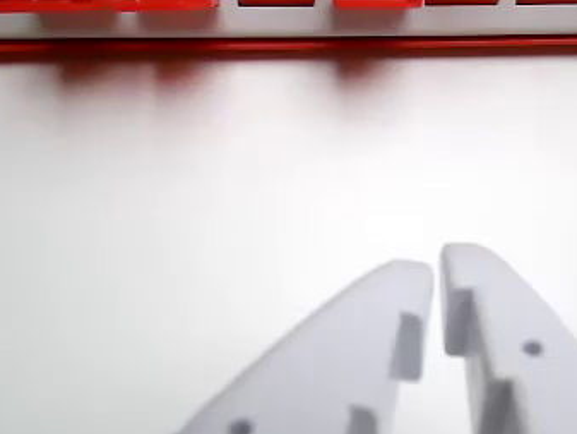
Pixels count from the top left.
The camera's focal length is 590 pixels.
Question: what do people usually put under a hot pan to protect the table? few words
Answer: A trivet or heat mat

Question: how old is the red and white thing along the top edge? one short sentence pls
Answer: I can't tell its age from the photo.

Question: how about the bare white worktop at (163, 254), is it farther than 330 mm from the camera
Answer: No.

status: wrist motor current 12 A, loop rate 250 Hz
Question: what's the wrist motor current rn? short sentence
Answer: The wrist motor current is 12 A.

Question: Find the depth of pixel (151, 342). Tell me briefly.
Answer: About 191 mm from the camera.

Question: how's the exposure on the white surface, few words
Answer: Very bright, nearly washed out

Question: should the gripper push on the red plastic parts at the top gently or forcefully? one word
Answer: Gently

